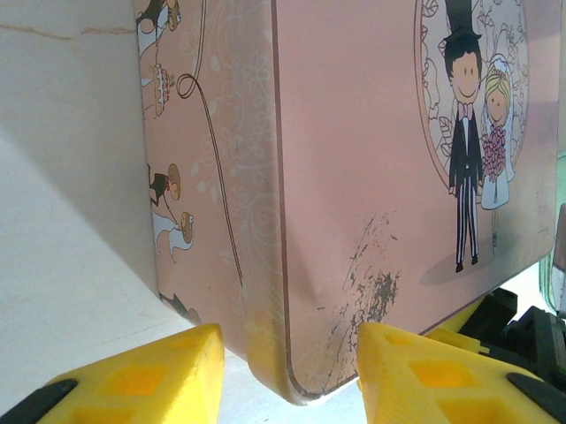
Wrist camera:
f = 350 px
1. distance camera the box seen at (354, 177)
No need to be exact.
The depth is 4 inches.
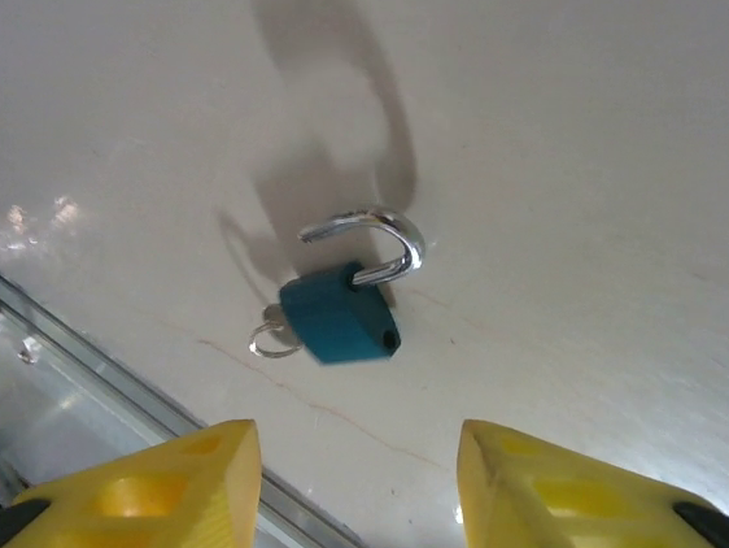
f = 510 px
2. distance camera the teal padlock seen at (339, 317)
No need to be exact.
The depth is 5 inches.
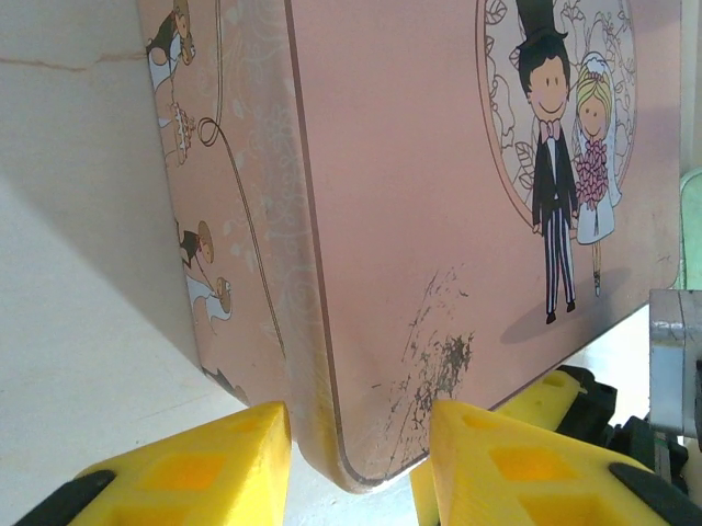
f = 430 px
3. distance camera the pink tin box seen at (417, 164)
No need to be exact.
The depth is 4 inches.
